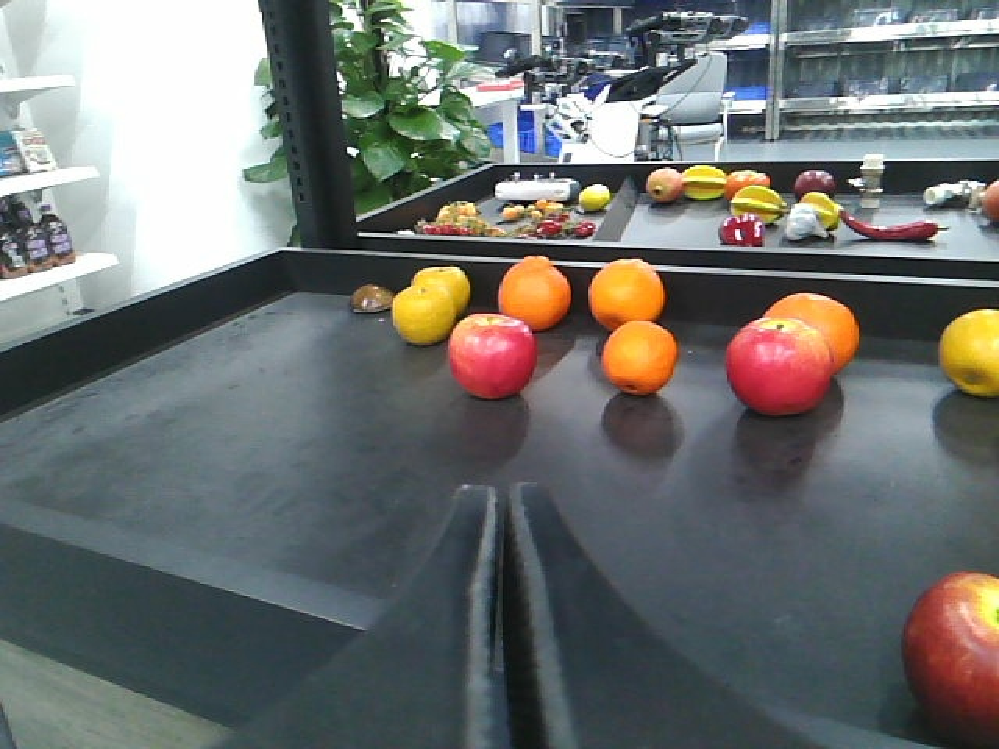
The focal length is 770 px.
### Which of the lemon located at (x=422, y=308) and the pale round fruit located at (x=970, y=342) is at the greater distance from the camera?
The lemon.

